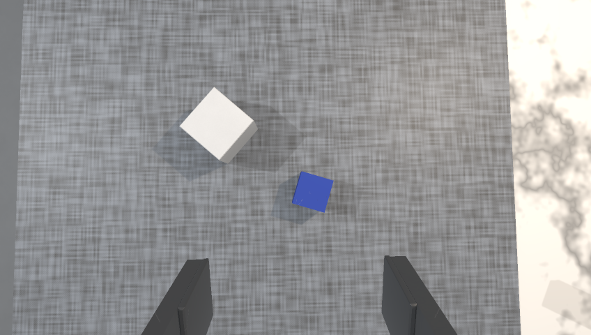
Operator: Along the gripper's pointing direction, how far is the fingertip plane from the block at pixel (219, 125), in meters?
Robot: About 0.168 m.
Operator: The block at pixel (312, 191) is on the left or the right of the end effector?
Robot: right
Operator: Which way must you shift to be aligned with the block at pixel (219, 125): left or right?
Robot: Easy: left.
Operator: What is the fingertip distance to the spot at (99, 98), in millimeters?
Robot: 278 mm, roughly.
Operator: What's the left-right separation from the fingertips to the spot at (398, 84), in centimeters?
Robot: Looks like 9.3 cm to the right.
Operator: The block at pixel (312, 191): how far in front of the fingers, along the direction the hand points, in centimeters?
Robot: 16.9 cm ahead.
